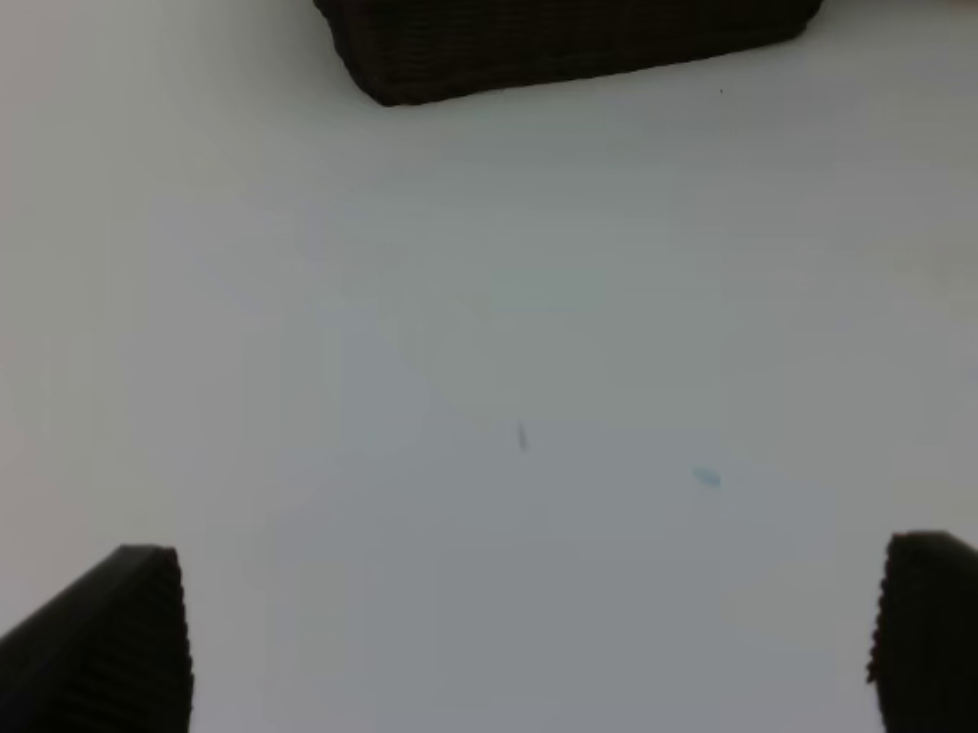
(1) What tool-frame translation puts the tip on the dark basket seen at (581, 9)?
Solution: right by 3.7 centimetres, up by 0.6 centimetres, forward by 41.9 centimetres
